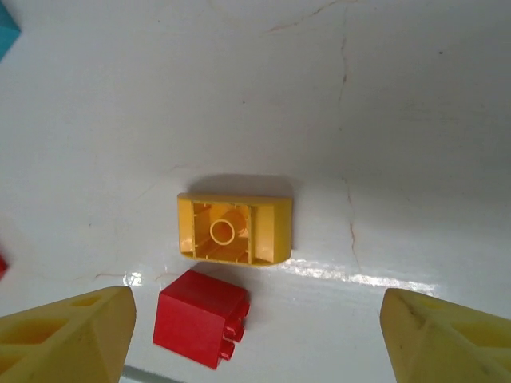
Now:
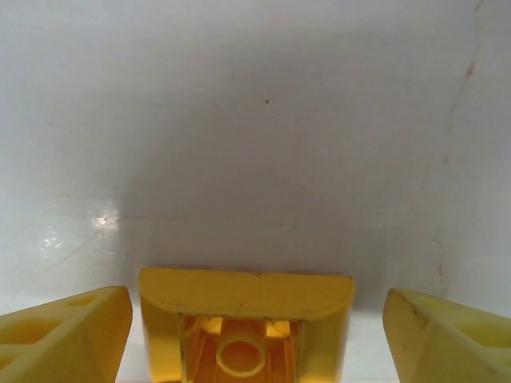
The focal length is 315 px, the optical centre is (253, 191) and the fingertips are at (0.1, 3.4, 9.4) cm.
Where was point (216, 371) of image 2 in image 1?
[210, 240]
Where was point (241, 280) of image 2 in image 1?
[229, 195]
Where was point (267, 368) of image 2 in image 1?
[235, 240]
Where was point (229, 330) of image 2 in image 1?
[217, 215]
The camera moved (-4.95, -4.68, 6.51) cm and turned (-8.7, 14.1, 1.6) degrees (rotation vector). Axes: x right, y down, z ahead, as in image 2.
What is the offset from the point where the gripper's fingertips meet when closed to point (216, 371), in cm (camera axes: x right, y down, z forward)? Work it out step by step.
Same point in image 1: (210, 240)
Lens distortion: small
Without the rotation = (210, 240) rotated by (8.7, -14.1, -1.6) degrees = (128, 196)
Parallax in y = 196 - 371 = -175 px
Pixels from centre = 196 - 191 = 5 px
Depth = (focal length * move down - pixels from centre * move ahead) / parallax = (315 * (-4.68) - 5 * 6.51) / (-175) = (-1474.2 - 32.55) / (-175) = -1506.75 / (-175) = 8.6 cm
Right of the camera = (x - centre x) * depth / focal length = (216 - 253) * 8.6 / 315 = -1.0 cm
Down from the camera = (y - centre y) * depth / focal length = (371 - 191) * 8.6 / 315 = 4.9 cm
From the fingertips = (right, down, depth) - fingertips = (-1.0, 4.9, 8.6) - (0.1, 3.4, 9.4) = (-1.1, 1.5, -0.8) cm
Would closing now pinch that exact spot? maybe
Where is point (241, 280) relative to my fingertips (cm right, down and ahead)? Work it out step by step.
Same point in image 1: (229, 195)
Lens distortion: small
Without the rotation = (229, 195) rotated by (8.7, -14.1, -1.6) degrees = (147, 147)
Parallax in y = 147 - 280 = -133 px
Pixels from centre = 147 - 191 = -44 px
Depth = (focal length * move down - pixels from centre * move ahead) / parallax = (315 * (-4.68) - (-44) * 6.51) / (-133) = (-1474.2 - (-286.44)) / (-133) = -1187.76 / (-133) = 8.9 cm
Right of the camera = (x - centre x) * depth / focal length = (241 - 253) * 8.9 / 315 = -0.3 cm
Down from the camera = (y - centre y) * depth / focal length = (280 - 191) * 8.9 / 315 = 2.5 cm
From the fingertips = (right, down, depth) - fingertips = (-0.3, 2.5, 8.9) - (0.1, 3.4, 9.4) = (-0.4, -0.9, -0.5) cm
Would closing now pinch that exact spot? yes
